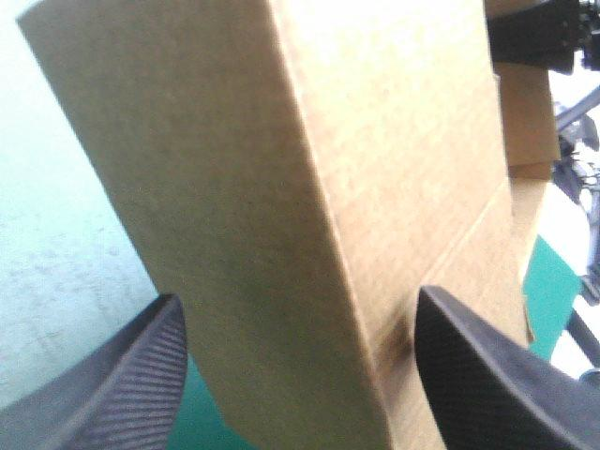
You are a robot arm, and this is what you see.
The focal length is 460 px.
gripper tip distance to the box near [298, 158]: 4.7cm
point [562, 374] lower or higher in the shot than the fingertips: lower
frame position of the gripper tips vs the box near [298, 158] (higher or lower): lower
